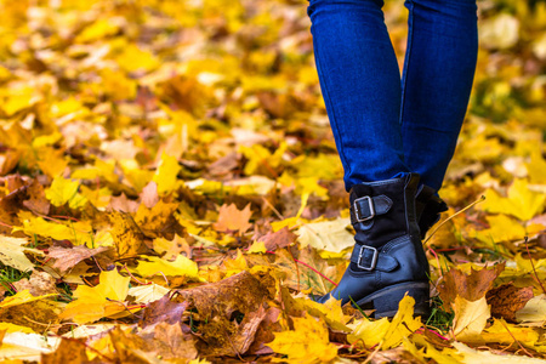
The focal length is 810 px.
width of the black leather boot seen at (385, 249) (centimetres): 10
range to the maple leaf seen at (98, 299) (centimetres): 108
